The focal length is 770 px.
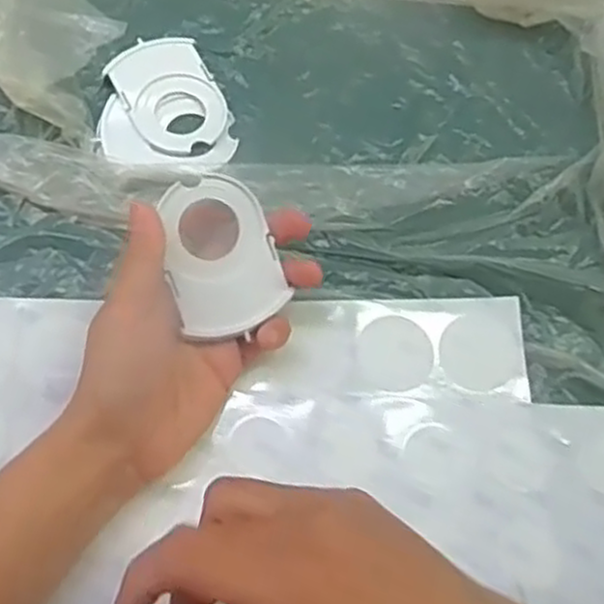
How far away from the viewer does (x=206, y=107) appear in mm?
439

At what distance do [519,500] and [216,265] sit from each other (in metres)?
0.185

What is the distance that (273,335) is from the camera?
37.0cm

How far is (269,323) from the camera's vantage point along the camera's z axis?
374 mm

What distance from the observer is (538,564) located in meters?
0.378

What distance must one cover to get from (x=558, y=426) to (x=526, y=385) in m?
0.025

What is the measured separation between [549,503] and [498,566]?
39mm

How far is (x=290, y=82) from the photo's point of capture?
45.7 centimetres

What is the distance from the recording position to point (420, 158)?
448mm

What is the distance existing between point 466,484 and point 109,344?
185mm

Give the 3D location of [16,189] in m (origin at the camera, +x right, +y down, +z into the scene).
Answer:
(-0.155, -0.061, 0.403)

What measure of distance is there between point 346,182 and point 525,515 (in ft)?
0.635

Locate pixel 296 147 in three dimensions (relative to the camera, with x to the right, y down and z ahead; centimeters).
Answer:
(-0.5, -9.1, 44.3)

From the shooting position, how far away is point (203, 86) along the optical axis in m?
0.443

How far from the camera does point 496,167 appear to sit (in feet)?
1.417

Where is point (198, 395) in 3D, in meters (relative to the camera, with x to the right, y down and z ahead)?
(-0.050, 0.044, 0.366)

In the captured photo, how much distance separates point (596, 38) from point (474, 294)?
0.537ft

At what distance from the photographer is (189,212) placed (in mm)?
368
